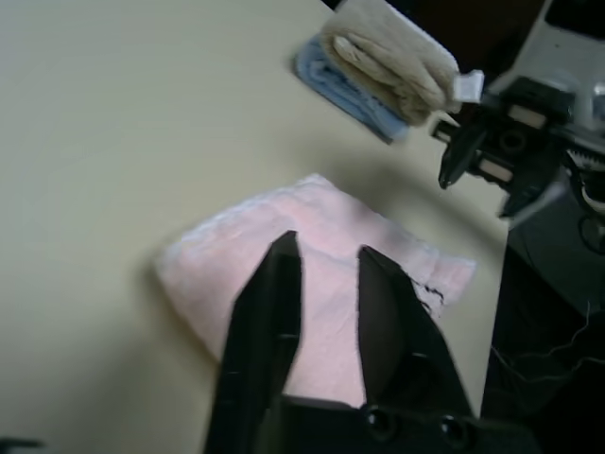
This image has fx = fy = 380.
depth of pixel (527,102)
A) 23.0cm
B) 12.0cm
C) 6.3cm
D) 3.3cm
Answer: A) 23.0cm
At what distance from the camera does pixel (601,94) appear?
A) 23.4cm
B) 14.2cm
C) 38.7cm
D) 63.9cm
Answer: A) 23.4cm
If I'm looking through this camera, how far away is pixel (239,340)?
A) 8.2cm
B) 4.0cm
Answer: A) 8.2cm
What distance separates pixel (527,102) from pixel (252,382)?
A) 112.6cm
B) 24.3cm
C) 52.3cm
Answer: B) 24.3cm
